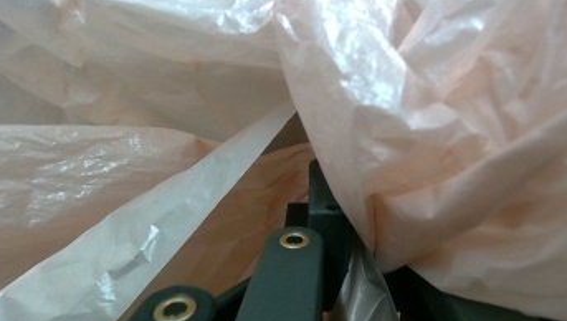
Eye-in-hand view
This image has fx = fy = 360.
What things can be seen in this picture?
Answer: Crinkled, see-through pale plastic and dark gripper parts with brass-coloured rings are in view.
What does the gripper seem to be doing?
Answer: It seems to be reaching into or handling some crinkled plastic, though the exact task isn't clear.
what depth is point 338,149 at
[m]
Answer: approximately 0.071 meters
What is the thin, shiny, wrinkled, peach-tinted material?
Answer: It looks like a thin plastic bag or plastic sheeting.
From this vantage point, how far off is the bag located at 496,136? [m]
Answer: approximately 0.053 meters
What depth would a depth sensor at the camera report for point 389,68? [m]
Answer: approximately 0.066 meters
